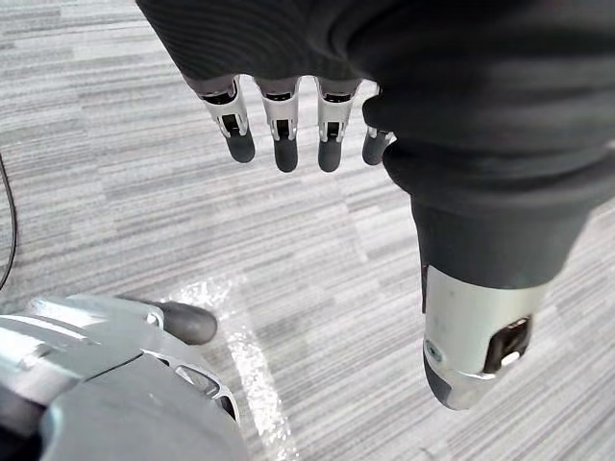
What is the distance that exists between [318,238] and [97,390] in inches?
18.77

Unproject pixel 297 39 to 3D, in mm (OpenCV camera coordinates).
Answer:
(-4, -50, 72)

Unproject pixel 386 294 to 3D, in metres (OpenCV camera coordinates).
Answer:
(0.150, 0.115, 0.603)

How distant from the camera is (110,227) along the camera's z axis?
49.6 centimetres

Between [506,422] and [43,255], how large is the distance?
3.008ft

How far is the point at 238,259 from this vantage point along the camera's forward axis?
540mm

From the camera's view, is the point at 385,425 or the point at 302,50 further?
the point at 385,425

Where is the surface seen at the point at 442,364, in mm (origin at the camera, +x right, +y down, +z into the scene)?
(41, 40, 93)

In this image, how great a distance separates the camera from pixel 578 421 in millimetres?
649

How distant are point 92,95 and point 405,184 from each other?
69.4 centimetres

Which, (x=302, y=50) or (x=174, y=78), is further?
(x=174, y=78)

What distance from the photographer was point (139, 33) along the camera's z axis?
59.6 centimetres

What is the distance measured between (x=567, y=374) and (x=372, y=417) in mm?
498

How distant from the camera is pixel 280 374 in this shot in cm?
52.0

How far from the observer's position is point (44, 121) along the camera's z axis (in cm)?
51.1

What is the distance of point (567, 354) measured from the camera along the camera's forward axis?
2.242 ft

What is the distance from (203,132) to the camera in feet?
1.90

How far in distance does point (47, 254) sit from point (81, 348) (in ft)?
1.38

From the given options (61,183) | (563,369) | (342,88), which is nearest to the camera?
(342,88)

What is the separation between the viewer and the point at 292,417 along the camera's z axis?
1.676 ft

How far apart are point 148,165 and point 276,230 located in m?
0.26

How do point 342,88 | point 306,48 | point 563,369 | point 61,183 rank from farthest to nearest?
point 563,369 > point 61,183 > point 342,88 > point 306,48

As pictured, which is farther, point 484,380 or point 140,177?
point 140,177
